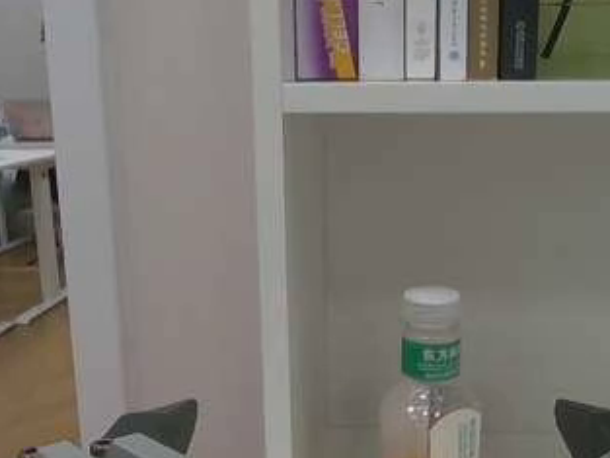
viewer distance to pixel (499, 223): 706mm.
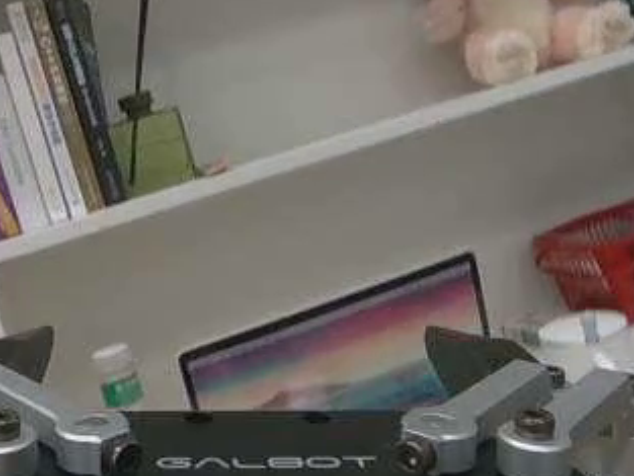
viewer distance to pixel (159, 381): 1048mm.
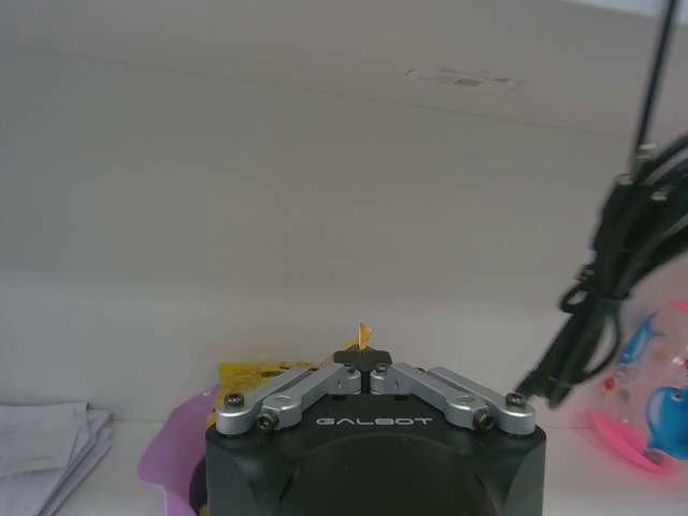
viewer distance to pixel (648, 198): 180mm.
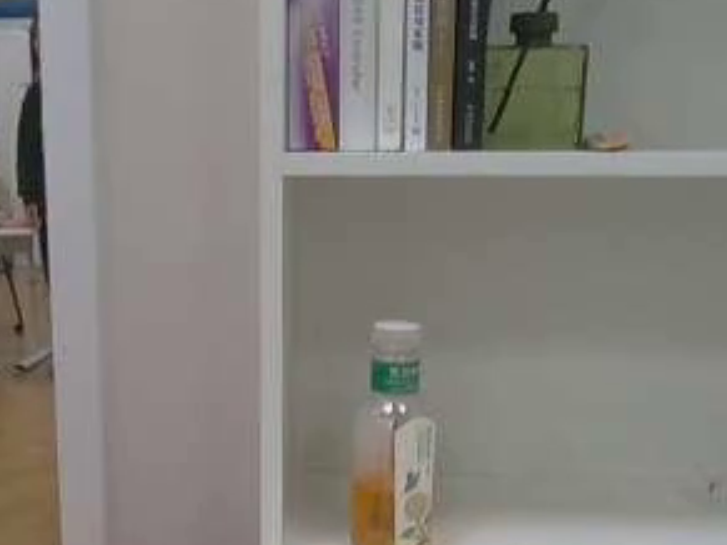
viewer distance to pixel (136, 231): 1028mm.
